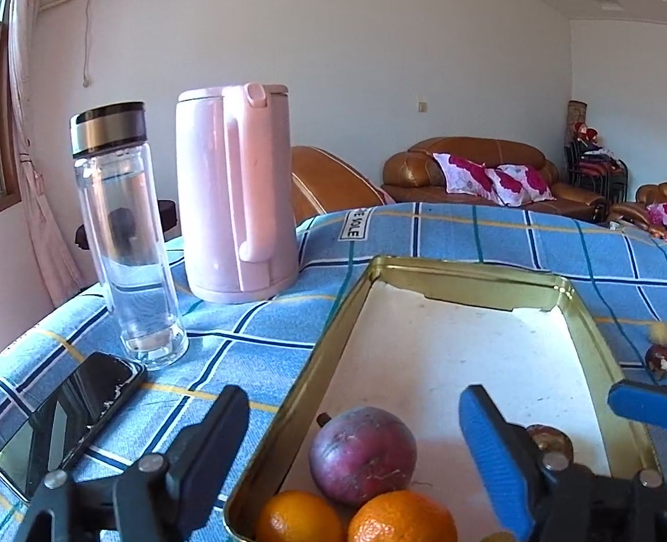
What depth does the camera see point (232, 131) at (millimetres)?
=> roughly 283 millimetres
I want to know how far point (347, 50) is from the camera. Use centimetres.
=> roughly 231.5 centimetres
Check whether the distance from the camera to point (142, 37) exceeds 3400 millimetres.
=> nope
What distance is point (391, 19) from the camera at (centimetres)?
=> roughly 233.8 centimetres
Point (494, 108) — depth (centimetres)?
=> roughly 302.4 centimetres
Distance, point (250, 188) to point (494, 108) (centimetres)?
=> roughly 355.6 centimetres
